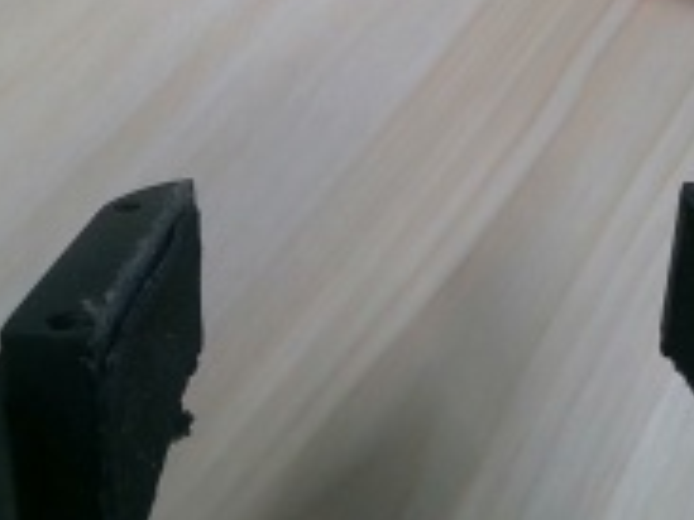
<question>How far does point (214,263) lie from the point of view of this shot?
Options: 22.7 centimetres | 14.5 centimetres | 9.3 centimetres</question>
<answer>14.5 centimetres</answer>
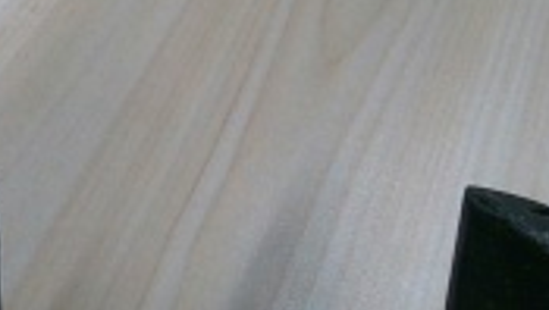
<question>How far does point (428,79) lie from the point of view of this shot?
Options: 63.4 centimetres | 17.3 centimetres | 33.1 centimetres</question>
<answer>17.3 centimetres</answer>
